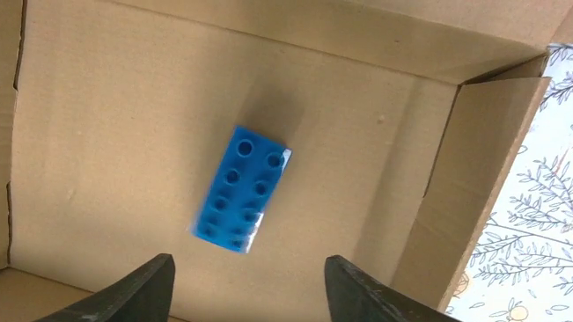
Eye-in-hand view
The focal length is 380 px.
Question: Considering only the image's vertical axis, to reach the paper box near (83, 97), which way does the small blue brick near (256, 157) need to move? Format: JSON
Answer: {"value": "up"}

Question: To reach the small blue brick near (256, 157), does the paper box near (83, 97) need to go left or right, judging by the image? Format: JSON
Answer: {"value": "right"}

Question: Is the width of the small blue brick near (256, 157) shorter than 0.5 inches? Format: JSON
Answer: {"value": false}

